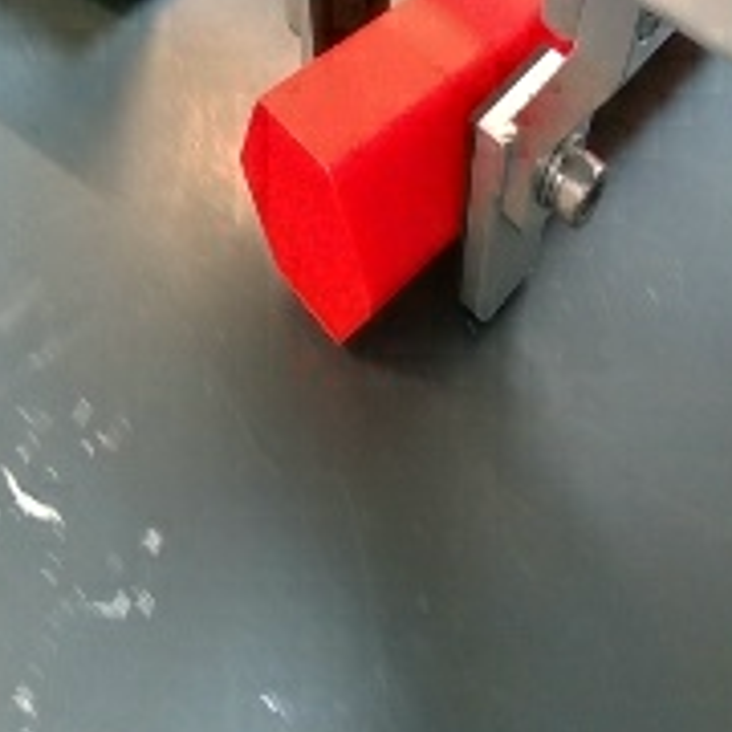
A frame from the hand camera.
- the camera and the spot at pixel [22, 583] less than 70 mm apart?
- No.
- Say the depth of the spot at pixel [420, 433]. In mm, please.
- About 129 mm.
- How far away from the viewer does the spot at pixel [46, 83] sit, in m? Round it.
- About 0.18 m.
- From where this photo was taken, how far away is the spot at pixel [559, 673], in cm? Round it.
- About 11 cm.
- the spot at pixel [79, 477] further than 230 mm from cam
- No.
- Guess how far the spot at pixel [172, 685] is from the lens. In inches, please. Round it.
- About 4 in.
